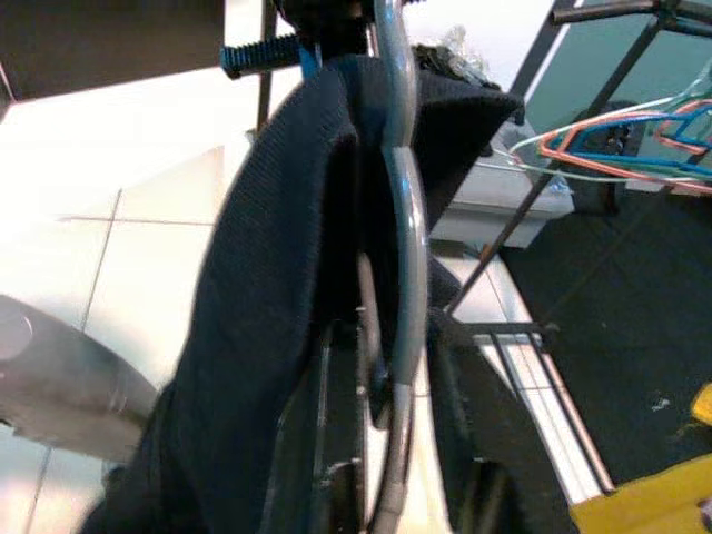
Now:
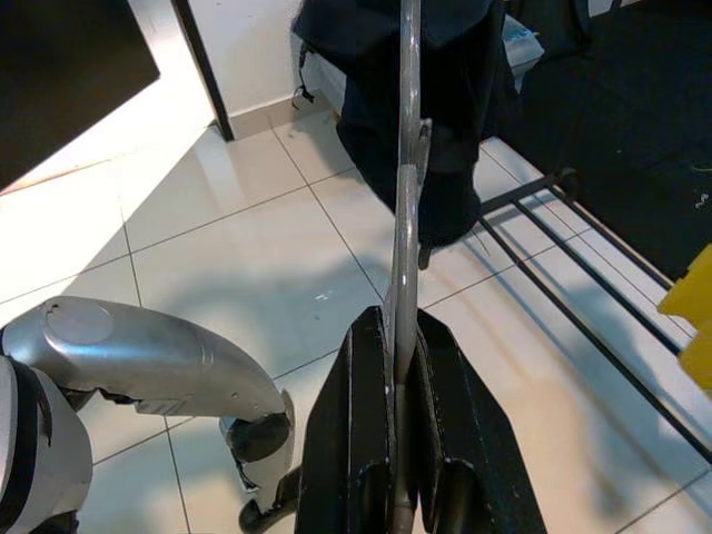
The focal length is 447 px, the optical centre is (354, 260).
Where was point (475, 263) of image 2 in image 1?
hidden
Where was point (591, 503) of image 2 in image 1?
out of view
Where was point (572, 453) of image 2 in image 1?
out of view
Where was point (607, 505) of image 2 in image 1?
out of view
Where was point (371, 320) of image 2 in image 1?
on the gripper
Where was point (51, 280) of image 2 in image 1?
[21, 210]
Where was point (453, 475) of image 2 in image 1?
on the gripper
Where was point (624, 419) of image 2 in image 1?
out of view
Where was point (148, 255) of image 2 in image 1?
[128, 228]
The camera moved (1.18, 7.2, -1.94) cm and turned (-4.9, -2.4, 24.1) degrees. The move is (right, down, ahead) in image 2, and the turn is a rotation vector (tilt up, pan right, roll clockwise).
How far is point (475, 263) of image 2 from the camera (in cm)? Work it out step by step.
Match in image 1: hidden, so can't triangulate
Depth ≈ 108.2 cm
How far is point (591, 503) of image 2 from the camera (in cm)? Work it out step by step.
Match in image 1: out of view, so can't triangulate
Depth ≈ 77.7 cm
